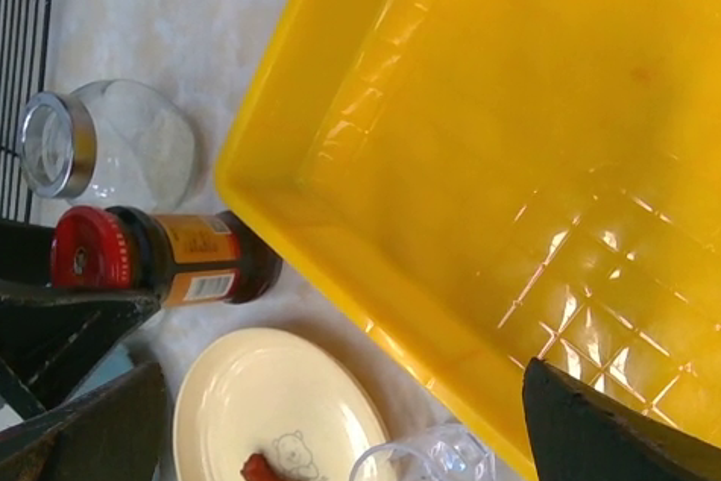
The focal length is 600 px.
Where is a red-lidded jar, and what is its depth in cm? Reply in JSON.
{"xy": [195, 258], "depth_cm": 35.1}
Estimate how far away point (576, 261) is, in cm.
30.9
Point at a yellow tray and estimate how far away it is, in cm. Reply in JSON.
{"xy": [554, 143], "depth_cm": 30.9}
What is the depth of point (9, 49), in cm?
58.3
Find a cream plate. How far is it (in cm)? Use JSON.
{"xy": [264, 393], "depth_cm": 43.0}
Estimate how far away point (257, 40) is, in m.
0.415
